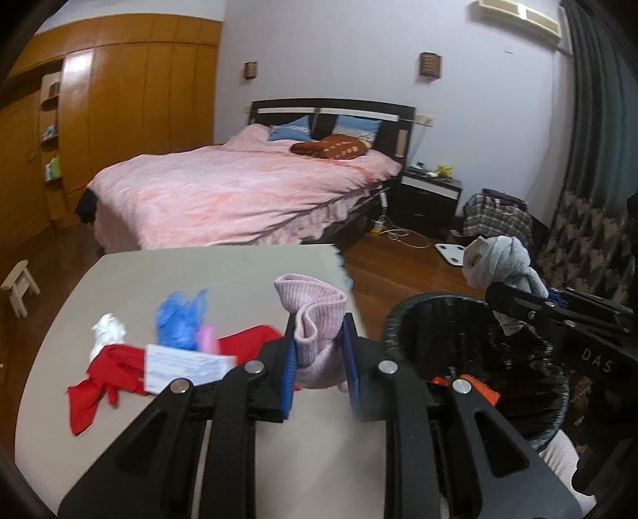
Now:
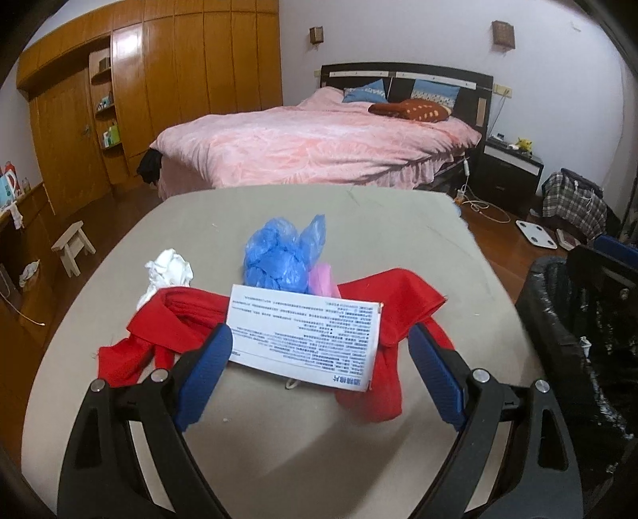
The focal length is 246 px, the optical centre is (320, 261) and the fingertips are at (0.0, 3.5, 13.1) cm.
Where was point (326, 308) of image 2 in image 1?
[197, 359]
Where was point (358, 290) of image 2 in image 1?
[232, 342]
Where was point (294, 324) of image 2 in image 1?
[181, 369]
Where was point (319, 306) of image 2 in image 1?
[193, 358]
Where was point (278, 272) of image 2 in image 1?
[176, 334]
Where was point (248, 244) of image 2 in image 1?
[157, 312]
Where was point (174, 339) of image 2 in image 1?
[117, 380]
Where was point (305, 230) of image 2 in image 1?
[193, 302]
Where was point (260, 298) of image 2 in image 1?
[163, 352]
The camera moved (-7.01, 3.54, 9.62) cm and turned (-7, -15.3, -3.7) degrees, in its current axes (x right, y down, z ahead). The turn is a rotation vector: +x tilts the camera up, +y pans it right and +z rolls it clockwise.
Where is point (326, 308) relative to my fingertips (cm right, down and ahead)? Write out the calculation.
Same point in image 1: (197, 359)
Lens distortion: too large to triangulate
Depth by eye ≈ 14.4 cm
Right of the camera = (x - centre x) × depth / focal length = (326 - 320) × 14.4 / 246 = 0.4 cm
Down from the camera = (y - centre y) × depth / focal length = (308 - 261) × 14.4 / 246 = 2.8 cm
From the fingertips = (right, down, depth) - fingertips = (0.4, 2.8, 14.4) - (0.0, 3.5, 13.1) = (0.4, -0.7, 1.3) cm
Between the fingers? maybe
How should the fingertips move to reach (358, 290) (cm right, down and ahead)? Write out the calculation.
Same point in image 1: (232, 342)
Lens distortion: too large to triangulate
Depth by eye ≈ 21.5 cm
Right of the camera = (x - centre x) × depth / focal length = (358 - 320) × 21.5 / 246 = 3.3 cm
Down from the camera = (y - centre y) × depth / focal length = (290 - 261) × 21.5 / 246 = 2.5 cm
From the fingertips = (right, down, depth) - fingertips = (3.3, 2.5, 21.5) - (0.0, 3.5, 13.1) = (3.3, -1.0, 8.4) cm
Between the fingers? no
